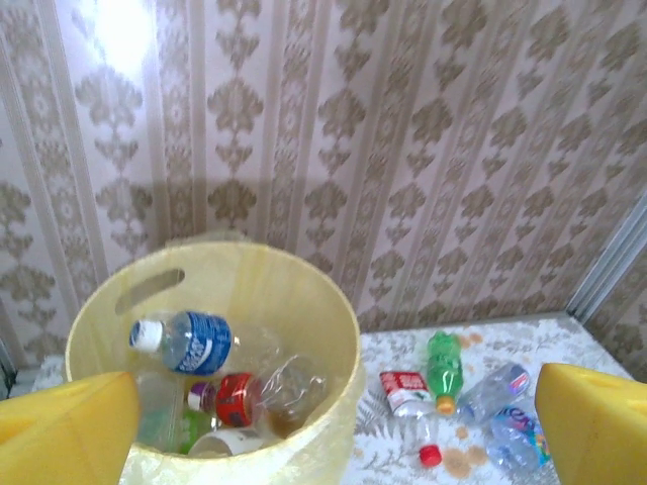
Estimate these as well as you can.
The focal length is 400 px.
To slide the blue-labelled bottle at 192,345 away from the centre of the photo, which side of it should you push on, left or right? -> right
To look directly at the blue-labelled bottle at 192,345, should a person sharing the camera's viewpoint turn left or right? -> left
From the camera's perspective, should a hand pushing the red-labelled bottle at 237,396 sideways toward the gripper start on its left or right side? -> left
